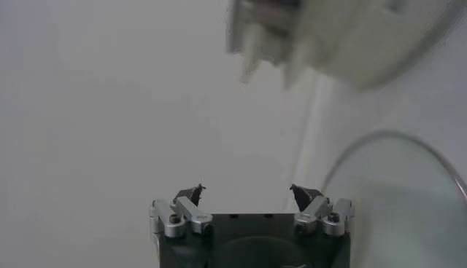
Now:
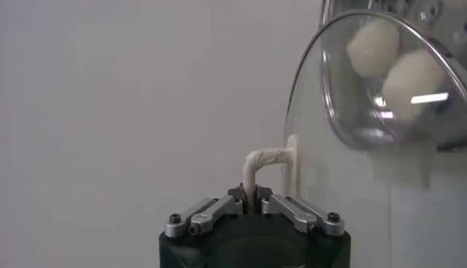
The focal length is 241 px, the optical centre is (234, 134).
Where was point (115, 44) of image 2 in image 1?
out of view
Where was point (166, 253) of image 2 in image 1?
on the gripper
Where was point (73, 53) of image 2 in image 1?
out of view
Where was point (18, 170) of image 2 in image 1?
out of view
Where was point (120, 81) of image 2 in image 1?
out of view
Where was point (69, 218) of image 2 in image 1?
out of view
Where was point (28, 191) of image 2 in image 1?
out of view
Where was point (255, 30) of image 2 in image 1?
out of view
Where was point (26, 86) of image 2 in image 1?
out of view
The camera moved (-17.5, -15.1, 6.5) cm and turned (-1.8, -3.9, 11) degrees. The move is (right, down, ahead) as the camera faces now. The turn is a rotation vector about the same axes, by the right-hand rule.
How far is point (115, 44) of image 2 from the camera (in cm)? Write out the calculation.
Match in image 1: out of view, so can't triangulate
Depth by eye ≈ 53.7 cm
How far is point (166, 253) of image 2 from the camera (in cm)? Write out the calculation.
Match in image 1: it moves with the camera, so can't triangulate
Depth by eye ≈ 14.0 cm
